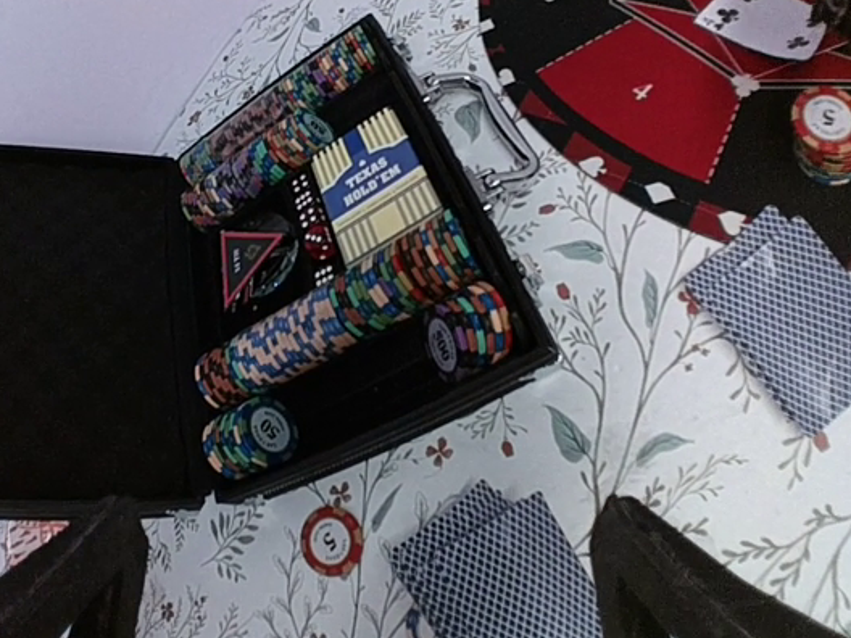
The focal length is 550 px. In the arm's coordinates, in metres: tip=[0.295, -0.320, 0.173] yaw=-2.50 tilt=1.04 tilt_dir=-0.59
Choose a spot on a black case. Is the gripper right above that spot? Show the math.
Black case: pixel (57, 310)
Where the gripper would land: (536, 525)
Gap right in the image ~ -0.278 m
Gap up in the image ~ 0.126 m
Image right, in the arm's axes = (cos(yaw), sin(yaw)) = (cos(-2.50), sin(-2.50)) = (-0.801, -0.598)
Image up, in the arm's axes = (-sin(yaw), cos(yaw)) = (0.598, -0.801)
Move = gap right * image right + gap up * image up = -0.278 * (-0.801, -0.598) + 0.126 * (0.598, -0.801) = (0.298, 0.065) m
Goal = tip + move = (0.295, -0.320) + (0.298, 0.065) = (0.593, -0.255) m
Distance to move = sqrt(0.298**2 + 0.065**2) = 0.305 m
Lined up (within 0.02 m)? 0.305 >= 0.02, so no
